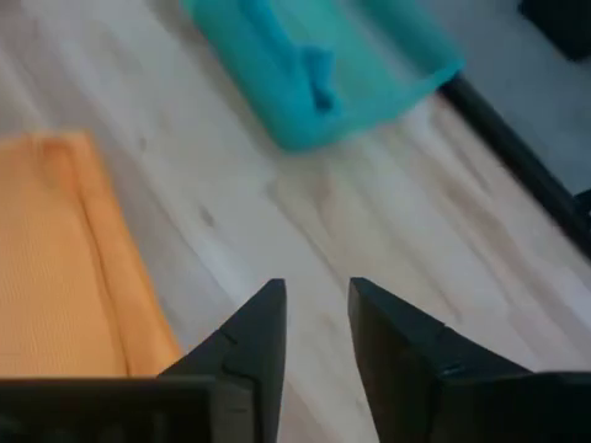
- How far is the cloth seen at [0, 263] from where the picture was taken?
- 0.232 m
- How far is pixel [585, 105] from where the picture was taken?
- 2.107 m
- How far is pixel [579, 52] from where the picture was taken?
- 2.228 m
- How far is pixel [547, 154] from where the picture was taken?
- 1.834 m
